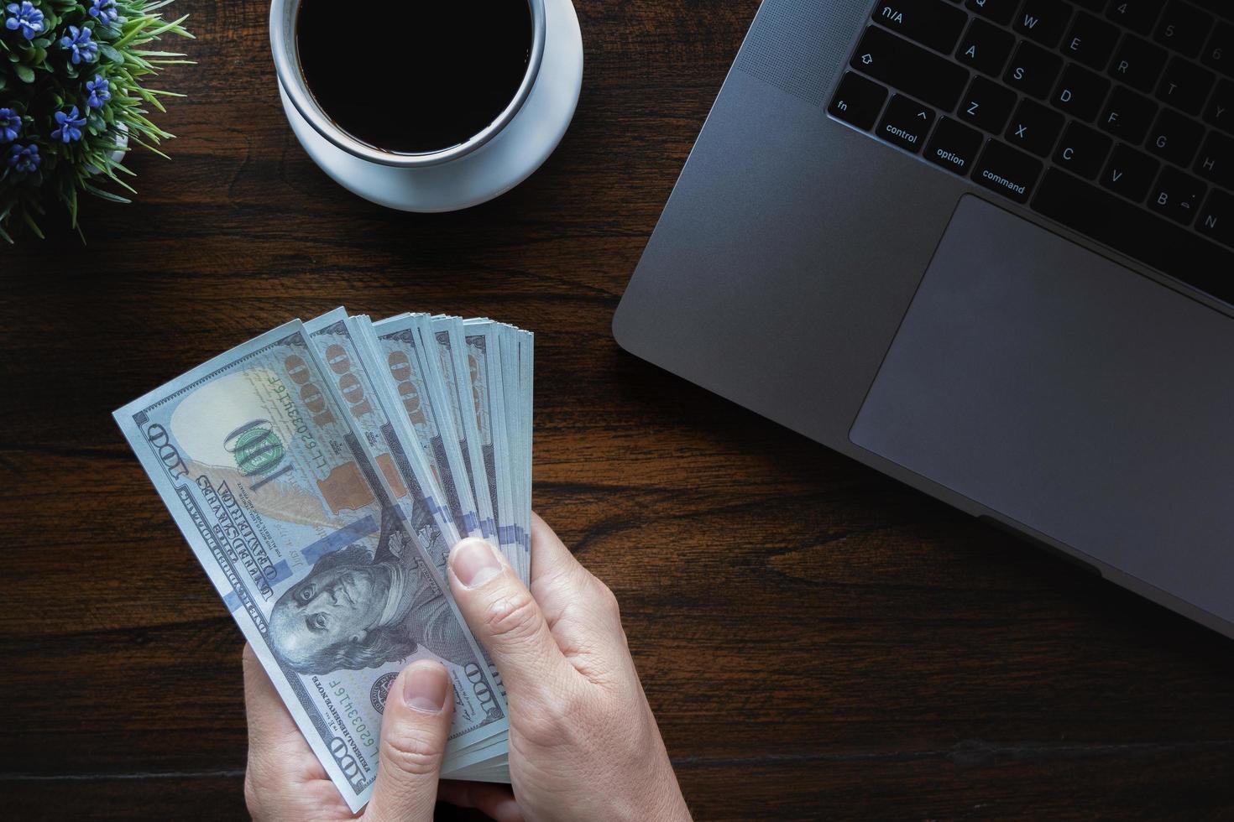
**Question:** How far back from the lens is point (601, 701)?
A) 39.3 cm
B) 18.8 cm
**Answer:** A)

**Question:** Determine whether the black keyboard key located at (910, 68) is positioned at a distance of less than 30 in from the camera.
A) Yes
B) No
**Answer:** A)

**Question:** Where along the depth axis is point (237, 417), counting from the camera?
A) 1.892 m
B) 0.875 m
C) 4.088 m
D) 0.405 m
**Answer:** D)

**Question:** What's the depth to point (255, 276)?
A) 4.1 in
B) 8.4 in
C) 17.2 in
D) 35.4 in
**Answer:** C)

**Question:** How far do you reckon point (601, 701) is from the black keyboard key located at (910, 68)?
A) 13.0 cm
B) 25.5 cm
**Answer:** B)

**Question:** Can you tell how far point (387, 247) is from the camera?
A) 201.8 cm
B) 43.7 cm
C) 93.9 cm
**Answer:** B)

